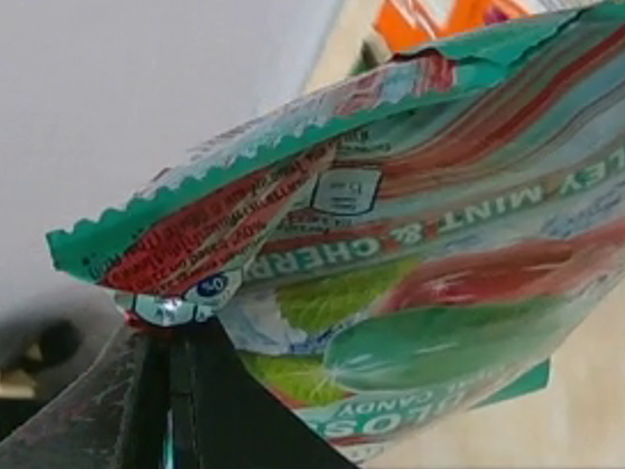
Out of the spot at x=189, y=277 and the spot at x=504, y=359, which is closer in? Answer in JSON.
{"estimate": "spot at x=189, y=277"}

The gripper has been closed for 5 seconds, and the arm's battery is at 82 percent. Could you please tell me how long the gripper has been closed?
5 seconds

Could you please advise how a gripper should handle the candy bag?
Hold it firmly enough not to slip, but gently enough to avoid tearing the wrapper or crushing the candy.

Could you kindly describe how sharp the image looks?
The image is somewhat soft and blurry, though some of the larger lettering can still be read.

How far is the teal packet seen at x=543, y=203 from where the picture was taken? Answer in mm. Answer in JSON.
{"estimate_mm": 140}

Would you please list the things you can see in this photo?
There is a green and red candy bag, dark gripper fingers, a partly visible orange item and a light wood-coloured surface.

